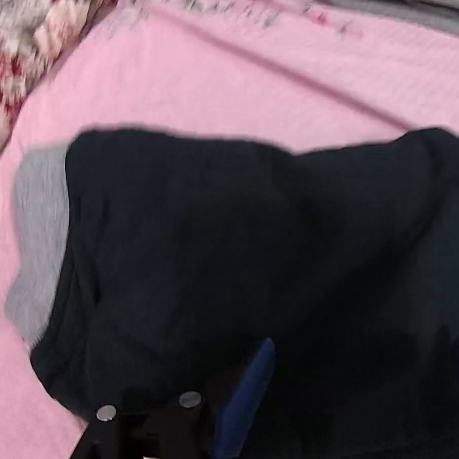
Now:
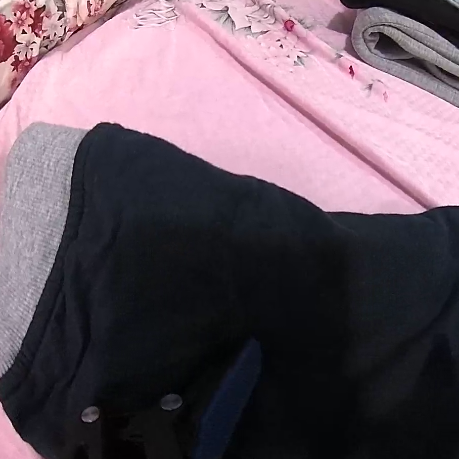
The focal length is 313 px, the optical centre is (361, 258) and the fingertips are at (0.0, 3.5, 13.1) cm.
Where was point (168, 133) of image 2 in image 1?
[152, 119]
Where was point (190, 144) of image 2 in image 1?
[173, 123]
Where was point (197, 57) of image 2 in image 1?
[169, 47]
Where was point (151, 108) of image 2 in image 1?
[134, 103]
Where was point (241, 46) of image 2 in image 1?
[209, 25]
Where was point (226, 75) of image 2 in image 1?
[198, 54]
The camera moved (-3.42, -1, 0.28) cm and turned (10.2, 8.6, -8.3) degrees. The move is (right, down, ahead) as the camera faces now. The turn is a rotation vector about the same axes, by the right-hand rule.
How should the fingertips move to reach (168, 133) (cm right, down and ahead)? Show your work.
Same point in image 1: (152, 119)
Lens distortion: too large to triangulate
Estimated depth ≈ 15.0 cm
Right of the camera ≈ -11.6 cm
Down from the camera ≈ -7.5 cm
Offset = (right, down, depth) - fingertips = (-11.6, -7.5, 15.0) - (0.0, 3.5, 13.1) = (-11.6, -11.0, 1.9) cm
Between the fingers? no
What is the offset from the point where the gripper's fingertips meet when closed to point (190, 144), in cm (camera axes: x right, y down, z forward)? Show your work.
Same point in image 1: (173, 123)
Lens distortion: too large to triangulate
Estimated depth ≈ 15.4 cm
Right of the camera ≈ -10.0 cm
Down from the camera ≈ -6.7 cm
Offset = (right, down, depth) - fingertips = (-10.0, -6.7, 15.4) - (0.0, 3.5, 13.1) = (-10.0, -10.2, 2.3) cm
Between the fingers? no
